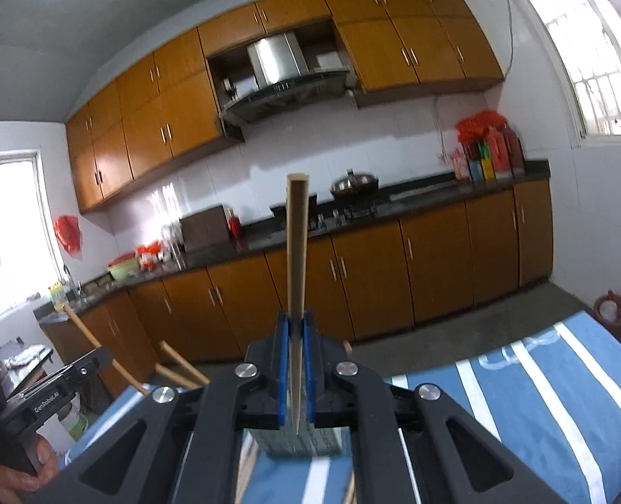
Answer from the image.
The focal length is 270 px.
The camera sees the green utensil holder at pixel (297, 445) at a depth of 0.3 metres.
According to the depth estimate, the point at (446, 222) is 1.3 metres from the camera.
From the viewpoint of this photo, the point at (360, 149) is 1.8 metres away.
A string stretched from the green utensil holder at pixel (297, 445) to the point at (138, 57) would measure 2.5 metres.
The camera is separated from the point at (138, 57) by 1.4 metres.
